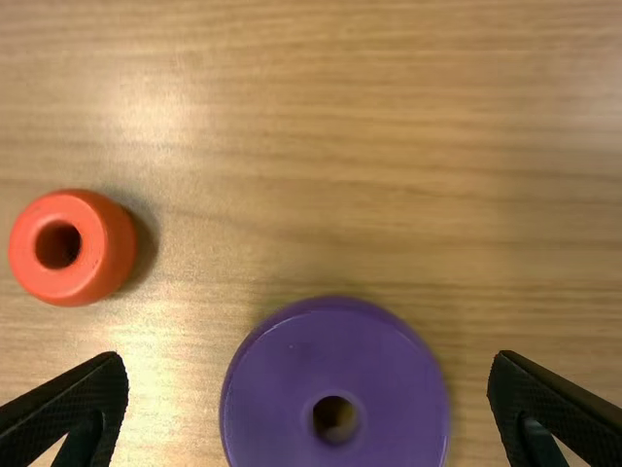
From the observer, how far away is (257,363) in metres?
0.12

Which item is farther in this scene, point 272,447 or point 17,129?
point 17,129

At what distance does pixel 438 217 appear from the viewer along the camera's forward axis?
14.4cm

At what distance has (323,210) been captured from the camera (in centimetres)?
14.7

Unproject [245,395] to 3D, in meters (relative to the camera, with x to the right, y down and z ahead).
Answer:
(-0.019, 0.052, 0.122)

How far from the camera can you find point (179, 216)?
0.495 ft

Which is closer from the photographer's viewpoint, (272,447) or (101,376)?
(101,376)

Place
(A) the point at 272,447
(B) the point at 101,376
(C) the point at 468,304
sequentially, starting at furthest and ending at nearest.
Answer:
1. (C) the point at 468,304
2. (A) the point at 272,447
3. (B) the point at 101,376

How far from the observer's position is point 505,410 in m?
0.09

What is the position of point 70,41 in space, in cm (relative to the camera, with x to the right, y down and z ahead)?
(-10.1, -8.4, 16.1)

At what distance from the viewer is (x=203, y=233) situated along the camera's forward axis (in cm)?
15.0

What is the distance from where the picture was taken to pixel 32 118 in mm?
159

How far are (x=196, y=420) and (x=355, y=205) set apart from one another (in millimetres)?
103

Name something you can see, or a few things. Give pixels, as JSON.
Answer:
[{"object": "purple ring", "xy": [273, 390]}]

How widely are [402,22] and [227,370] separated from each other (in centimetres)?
15.0

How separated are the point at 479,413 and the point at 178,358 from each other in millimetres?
115

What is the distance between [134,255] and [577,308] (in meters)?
0.17

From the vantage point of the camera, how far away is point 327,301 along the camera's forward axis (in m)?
0.13
